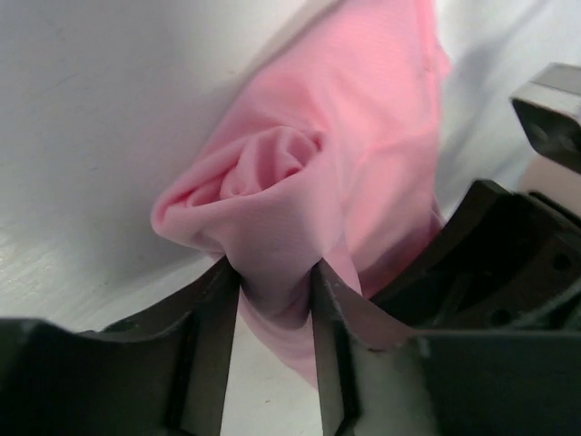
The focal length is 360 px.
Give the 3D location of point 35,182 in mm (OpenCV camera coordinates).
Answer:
(-76, -11, 105)

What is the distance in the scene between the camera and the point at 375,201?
0.187 metres

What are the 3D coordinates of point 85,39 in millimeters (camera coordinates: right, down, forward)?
(-56, -50, 97)

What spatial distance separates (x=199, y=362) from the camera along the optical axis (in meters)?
0.084

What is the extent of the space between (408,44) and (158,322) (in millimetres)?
155

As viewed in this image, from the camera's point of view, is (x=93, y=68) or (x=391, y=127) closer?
(x=93, y=68)

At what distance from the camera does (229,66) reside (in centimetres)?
12.3

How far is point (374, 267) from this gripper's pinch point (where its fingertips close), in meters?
0.085

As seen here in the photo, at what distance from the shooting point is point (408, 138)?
182 mm

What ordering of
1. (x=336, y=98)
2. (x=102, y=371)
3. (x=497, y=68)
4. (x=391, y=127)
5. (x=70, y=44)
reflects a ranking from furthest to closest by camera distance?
(x=497, y=68), (x=391, y=127), (x=336, y=98), (x=70, y=44), (x=102, y=371)

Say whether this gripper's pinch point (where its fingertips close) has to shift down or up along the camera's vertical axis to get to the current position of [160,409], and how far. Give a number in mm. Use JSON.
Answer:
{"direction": "down", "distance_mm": 17}

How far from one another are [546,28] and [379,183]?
16.7 centimetres

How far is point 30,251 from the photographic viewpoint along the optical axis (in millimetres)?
113

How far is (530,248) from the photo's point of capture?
168 mm

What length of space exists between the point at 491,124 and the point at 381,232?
123mm

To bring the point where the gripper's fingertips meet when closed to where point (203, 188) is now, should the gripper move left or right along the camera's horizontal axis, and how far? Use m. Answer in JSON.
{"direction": "left", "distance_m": 0.024}

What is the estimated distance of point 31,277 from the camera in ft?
0.383

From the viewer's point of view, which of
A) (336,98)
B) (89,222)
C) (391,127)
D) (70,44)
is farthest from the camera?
(391,127)

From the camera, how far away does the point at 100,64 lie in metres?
0.101

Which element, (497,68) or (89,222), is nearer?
(89,222)

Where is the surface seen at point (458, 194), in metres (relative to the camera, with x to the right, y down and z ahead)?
(0.126, -0.019, 0.262)

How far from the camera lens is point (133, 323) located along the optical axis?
0.250 ft

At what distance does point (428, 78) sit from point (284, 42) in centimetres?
8.4

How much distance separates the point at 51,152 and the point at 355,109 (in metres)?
0.114

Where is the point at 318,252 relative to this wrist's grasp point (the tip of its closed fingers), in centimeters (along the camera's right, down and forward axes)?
(1.7, -0.6, -1.9)

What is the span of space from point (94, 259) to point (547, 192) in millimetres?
208

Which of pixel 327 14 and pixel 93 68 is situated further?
pixel 327 14
